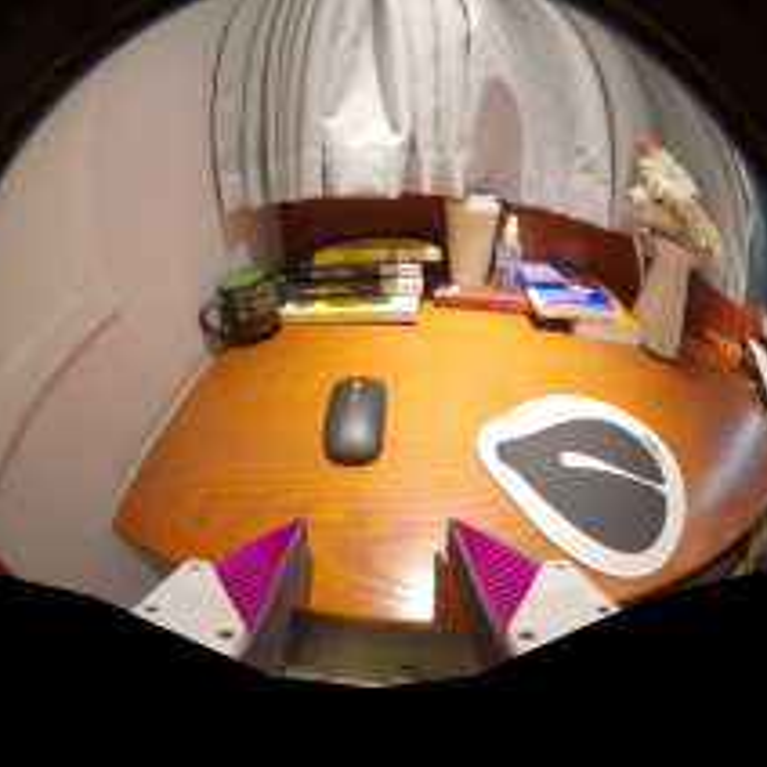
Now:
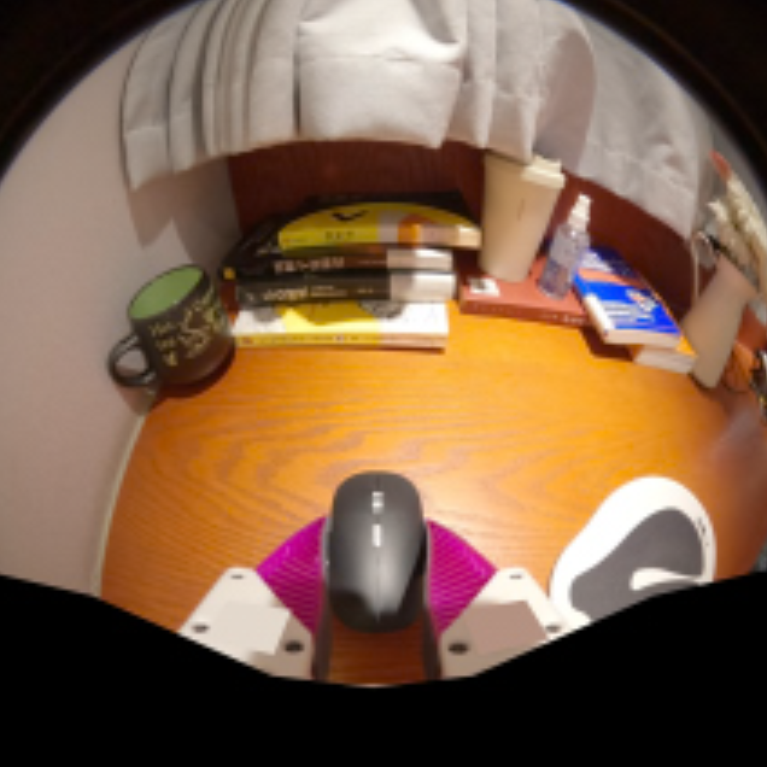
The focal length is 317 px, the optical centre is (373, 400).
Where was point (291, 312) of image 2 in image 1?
[320, 303]
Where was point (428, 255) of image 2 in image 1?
[406, 266]
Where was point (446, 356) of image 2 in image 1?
[418, 327]
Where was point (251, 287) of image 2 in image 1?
[295, 286]
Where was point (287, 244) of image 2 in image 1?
[319, 261]
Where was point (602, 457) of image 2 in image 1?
[527, 380]
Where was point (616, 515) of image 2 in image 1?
[539, 412]
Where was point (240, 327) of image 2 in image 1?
[286, 310]
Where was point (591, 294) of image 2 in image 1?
[532, 287]
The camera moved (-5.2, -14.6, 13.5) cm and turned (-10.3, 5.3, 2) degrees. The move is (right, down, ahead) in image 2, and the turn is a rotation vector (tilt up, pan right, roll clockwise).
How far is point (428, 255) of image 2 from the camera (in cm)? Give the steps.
Same point in image 1: (406, 266)
Lens distortion: too large to triangulate
Estimated depth ≈ 27.5 cm
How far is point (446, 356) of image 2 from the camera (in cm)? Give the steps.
Same point in image 1: (418, 327)
Lens distortion: small
Corrected for the turn = (418, 327) rotated by (10.3, -5.3, -2) degrees = (386, 263)
Parallax in y = 263 − 356 = -93 px
Pixels from centre = 263 − 400 = -137 px
Depth = (focal length × move down − pixels from centre × move ahead) / parallax = (317 × (-14.6) − (-137) × 13.5) / (-93) = (-4628.2 − (-1849.5)) / (-93) = -2778.7 / (-93) = 29.9 cm
